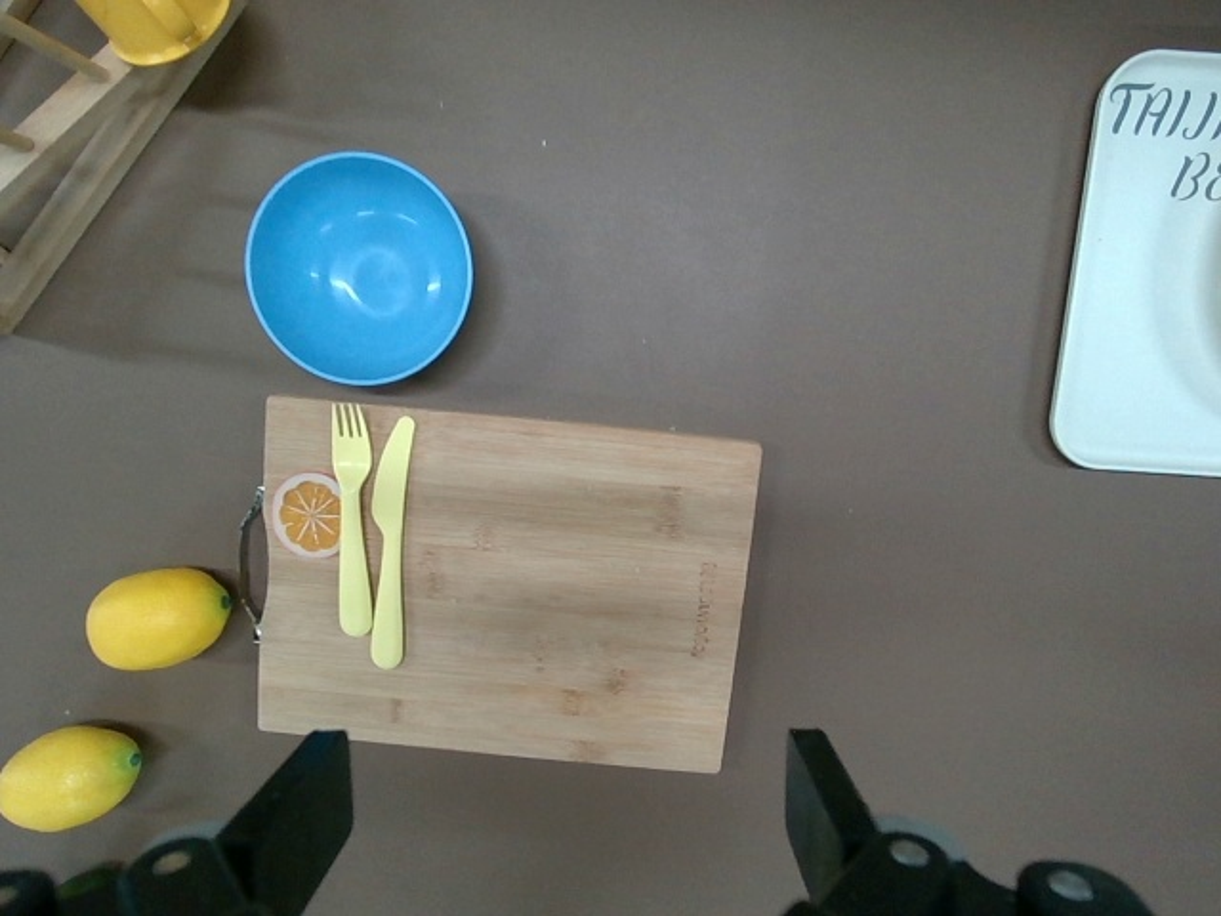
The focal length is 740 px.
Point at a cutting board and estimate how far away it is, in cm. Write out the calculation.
Position in the image: (575, 554)
Endpoints: (267, 561), (740, 609)
Size in the image = √((740 - 267)² + (609 - 561)²) = 475 px
Physical size ≈ 32.1 cm
Depth = focal length × physical size / size in the image = 740 × 32.1 / 475 = 50.0 cm
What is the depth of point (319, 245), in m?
0.455
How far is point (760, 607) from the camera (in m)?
0.517
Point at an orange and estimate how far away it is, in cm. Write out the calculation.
Position in the image: (308, 497)
Endpoints: (303, 556), (307, 472)
Size in the image = √((307 - 303)² + (556 - 472)²) = 84 px
Physical size ≈ 5.7 cm
Depth = focal length × physical size / size in the image = 740 × 5.7 / 84 = 50.2 cm
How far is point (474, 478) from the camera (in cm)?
49.0
